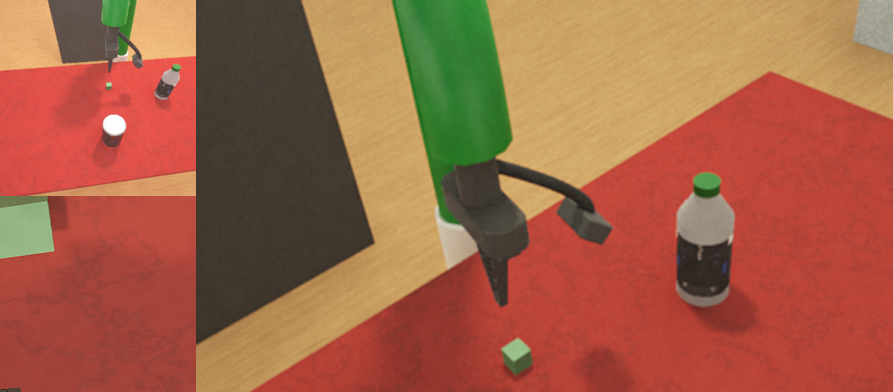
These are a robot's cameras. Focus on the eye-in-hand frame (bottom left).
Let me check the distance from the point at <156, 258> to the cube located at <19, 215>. 84 mm
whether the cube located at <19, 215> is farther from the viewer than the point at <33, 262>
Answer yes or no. no
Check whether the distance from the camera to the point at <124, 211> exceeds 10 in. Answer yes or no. no
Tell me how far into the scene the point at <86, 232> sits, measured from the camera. 189 mm
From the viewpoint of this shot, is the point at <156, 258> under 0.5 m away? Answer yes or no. yes
